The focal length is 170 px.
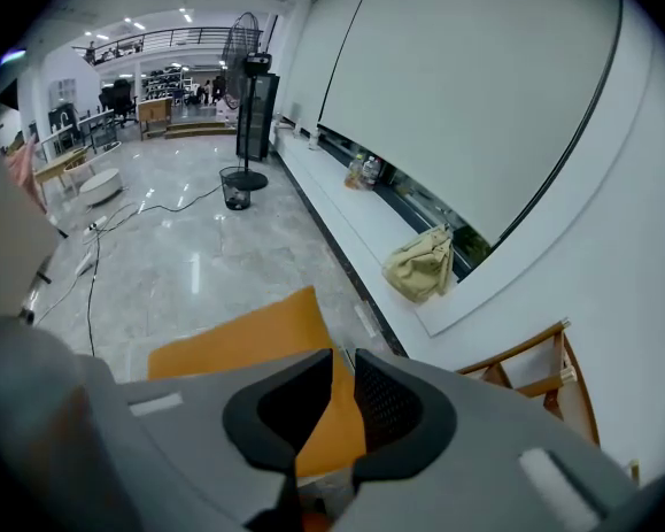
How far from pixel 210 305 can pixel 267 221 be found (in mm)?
721

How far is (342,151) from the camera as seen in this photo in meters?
1.506

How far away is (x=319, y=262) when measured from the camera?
1.080 metres

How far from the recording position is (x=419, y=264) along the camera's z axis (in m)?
0.503

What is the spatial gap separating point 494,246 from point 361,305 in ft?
2.275

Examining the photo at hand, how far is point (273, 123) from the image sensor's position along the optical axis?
2.136 metres

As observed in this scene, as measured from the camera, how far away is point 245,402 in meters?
0.051

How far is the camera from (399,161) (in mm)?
785

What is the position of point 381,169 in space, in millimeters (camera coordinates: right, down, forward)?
(315, -632, 1026)

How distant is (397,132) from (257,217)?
1058mm

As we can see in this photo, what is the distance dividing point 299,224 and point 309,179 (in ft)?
1.261

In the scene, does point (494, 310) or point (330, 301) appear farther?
point (330, 301)

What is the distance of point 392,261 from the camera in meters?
0.584

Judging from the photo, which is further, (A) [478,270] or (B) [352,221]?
(B) [352,221]

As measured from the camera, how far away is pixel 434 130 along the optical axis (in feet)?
1.897

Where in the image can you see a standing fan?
(252, 78)

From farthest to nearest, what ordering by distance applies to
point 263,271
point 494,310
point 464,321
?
point 263,271 > point 464,321 > point 494,310

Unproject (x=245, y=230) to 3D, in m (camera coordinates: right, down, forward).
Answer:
(-0.585, -0.240, 1.096)
